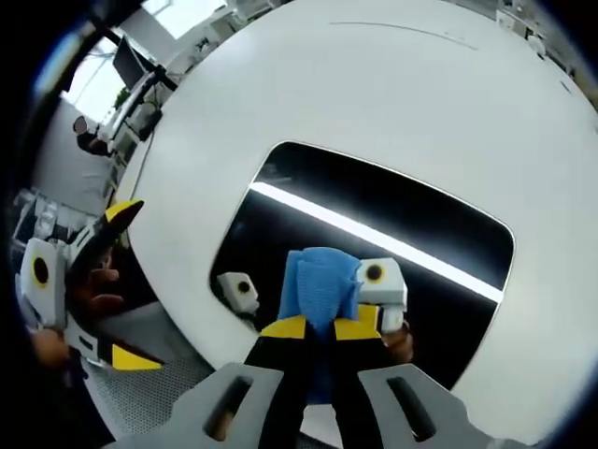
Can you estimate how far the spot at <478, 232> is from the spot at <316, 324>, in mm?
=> 130 mm
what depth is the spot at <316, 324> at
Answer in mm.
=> 96 mm
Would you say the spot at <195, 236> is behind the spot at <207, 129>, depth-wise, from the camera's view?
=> no
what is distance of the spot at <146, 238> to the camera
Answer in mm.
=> 235 mm
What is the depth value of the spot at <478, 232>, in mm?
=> 107 mm
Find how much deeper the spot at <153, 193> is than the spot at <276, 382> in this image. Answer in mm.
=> 203 mm
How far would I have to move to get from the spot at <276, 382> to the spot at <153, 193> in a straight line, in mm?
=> 349 mm
